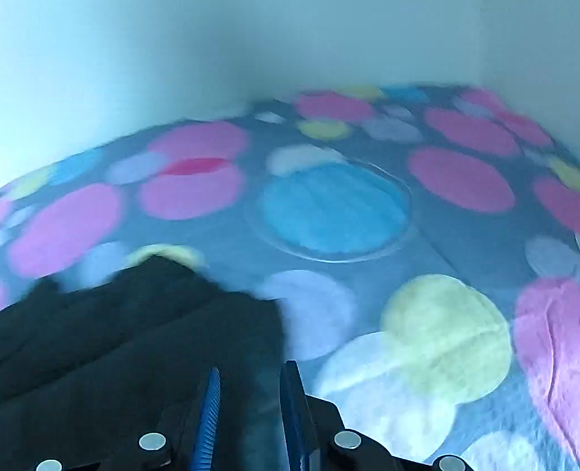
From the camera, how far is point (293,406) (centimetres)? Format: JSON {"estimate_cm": 8.2}
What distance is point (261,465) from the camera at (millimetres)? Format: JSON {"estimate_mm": 138}
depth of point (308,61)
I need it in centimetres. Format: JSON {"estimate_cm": 56.4}
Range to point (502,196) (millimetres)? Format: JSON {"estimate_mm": 343}
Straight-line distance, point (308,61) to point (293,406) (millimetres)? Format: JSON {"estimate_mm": 601}
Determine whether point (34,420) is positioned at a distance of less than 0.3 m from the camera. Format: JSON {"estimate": true}
